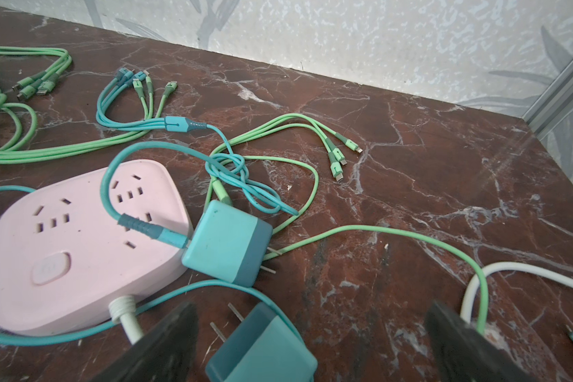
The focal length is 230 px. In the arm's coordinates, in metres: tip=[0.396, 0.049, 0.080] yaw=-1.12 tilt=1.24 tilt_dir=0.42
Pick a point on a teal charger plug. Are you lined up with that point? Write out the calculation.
Teal charger plug: at (264, 353)
Going straight down, the gripper lands at: (297, 339)
Offset right in the image ~ -0.017 m
Offset up in the image ~ -0.006 m
Image right, in the arm's axes = (cos(yaw), sin(yaw)) = (cos(-1.12), sin(-1.12)) = (0.436, -0.900)
Image up, in the arm's axes = (-sin(yaw), cos(yaw)) = (0.900, 0.436)
Move = offset right * image right + offset up * image up = -0.017 * (0.436, -0.900) + (-0.006) * (0.900, 0.436) = (-0.013, 0.013) m
Target = tip + move = (0.396, 0.049) + (-0.013, 0.013) = (0.383, 0.062) m
Distance to move = sqrt((-0.013)**2 + 0.013**2) = 0.018 m
Lined up (within 0.02 m)? 0.018 < 0.02, so yes
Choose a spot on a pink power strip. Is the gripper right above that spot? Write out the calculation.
Pink power strip: at (68, 260)
Going straight down, the gripper lands at: (297, 339)
Offset right in the image ~ -0.136 m
Offset up in the image ~ 0.034 m
Image right, in the arm's axes = (cos(yaw), sin(yaw)) = (cos(-1.12), sin(-1.12)) = (0.436, -0.900)
Image up, in the arm's axes = (-sin(yaw), cos(yaw)) = (0.900, 0.436)
Move = offset right * image right + offset up * image up = -0.136 * (0.436, -0.900) + 0.034 * (0.900, 0.436) = (-0.029, 0.137) m
Target = tip + move = (0.396, 0.049) + (-0.029, 0.137) = (0.367, 0.186) m
Distance to move = sqrt((-0.029)**2 + 0.137**2) = 0.140 m
Lined up (within 0.02 m)? 0.140 >= 0.02, so no
